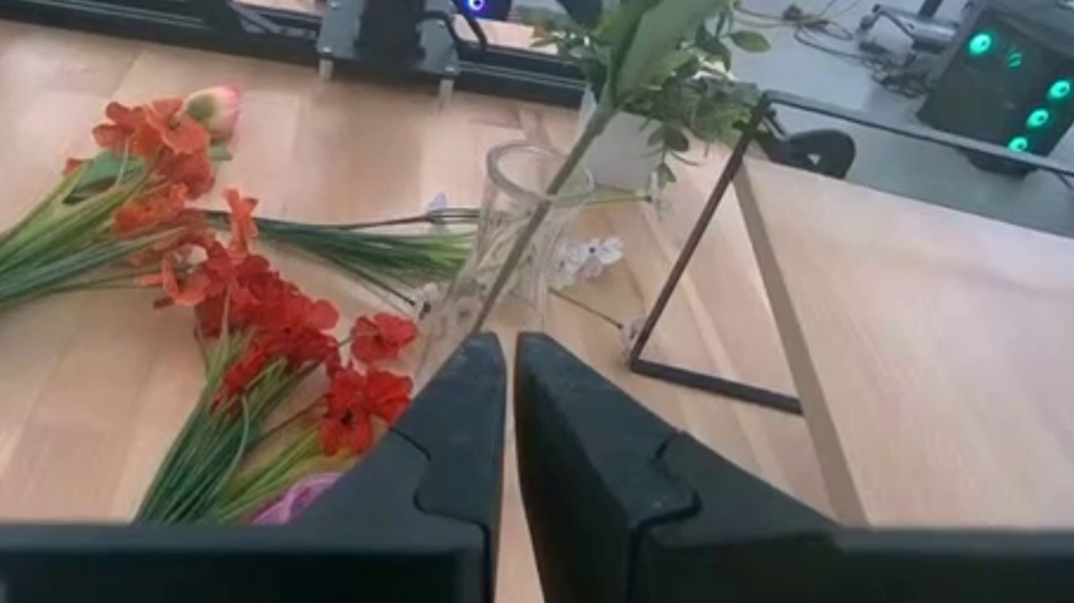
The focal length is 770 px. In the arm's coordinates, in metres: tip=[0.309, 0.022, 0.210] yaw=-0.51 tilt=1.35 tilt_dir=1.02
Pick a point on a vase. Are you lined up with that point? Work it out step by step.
Vase: pixel (531, 235)
Where the gripper would land if lowered vertically: below the picture
Error right in the picture ≈ 0.046 m
Error up in the picture ≈ 0.179 m
Picture right, in the arm's axes = (cos(yaw), sin(yaw)) = (cos(-0.51), sin(-0.51)) = (0.873, -0.488)
Picture up, in the arm's axes = (-sin(yaw), cos(yaw)) = (0.488, 0.873)
Move = error right × picture right + error up × picture up = 0.046 × (0.873, -0.488) + 0.179 × (0.488, 0.873) = (0.128, 0.134) m
Target = tip + move = (0.309, 0.022) + (0.128, 0.134) = (0.437, 0.156) m
Distance to move = √(0.128² + 0.134²) = 0.185 m
Lined up (within 0.02 m)? 0.185 ≥ 0.02, so no
